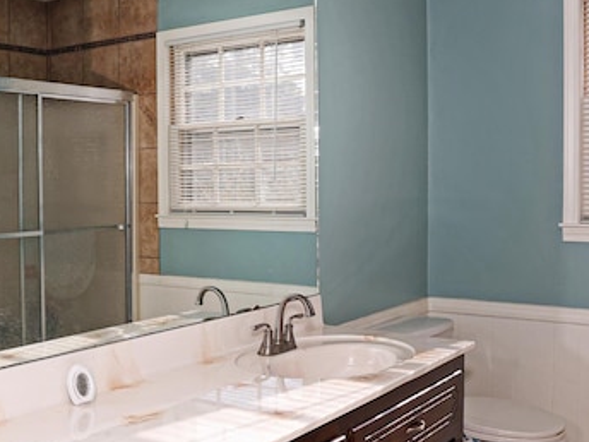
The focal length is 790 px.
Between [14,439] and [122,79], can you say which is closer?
[14,439]

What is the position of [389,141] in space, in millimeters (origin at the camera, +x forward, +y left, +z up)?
(3416, -408, 344)

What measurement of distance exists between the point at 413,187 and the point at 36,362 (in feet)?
7.21

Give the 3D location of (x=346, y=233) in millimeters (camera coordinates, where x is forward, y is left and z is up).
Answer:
(3108, -204, -50)

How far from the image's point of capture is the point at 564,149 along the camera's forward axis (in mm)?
3409

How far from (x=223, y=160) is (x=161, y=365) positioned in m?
0.67

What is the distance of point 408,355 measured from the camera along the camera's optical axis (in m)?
2.45

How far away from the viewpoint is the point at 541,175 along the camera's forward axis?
3477 mm

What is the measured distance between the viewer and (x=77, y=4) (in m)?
1.95

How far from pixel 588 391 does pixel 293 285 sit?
1.50m

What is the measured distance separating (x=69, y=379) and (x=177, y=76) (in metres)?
0.92

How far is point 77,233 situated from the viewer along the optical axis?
6.39 feet

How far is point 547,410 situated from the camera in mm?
3529

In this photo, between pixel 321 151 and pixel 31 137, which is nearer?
pixel 31 137

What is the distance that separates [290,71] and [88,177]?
988 millimetres

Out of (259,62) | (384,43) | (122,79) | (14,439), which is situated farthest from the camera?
(384,43)

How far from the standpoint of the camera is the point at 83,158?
1.96 m

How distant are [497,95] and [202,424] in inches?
94.4

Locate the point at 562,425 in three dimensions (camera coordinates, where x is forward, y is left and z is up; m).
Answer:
(3.01, -1.01, -0.77)

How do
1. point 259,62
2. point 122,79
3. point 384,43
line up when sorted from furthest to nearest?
point 384,43
point 259,62
point 122,79

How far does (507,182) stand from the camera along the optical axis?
356 centimetres

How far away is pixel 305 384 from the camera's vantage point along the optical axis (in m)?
2.09

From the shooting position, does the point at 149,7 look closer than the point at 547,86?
Yes
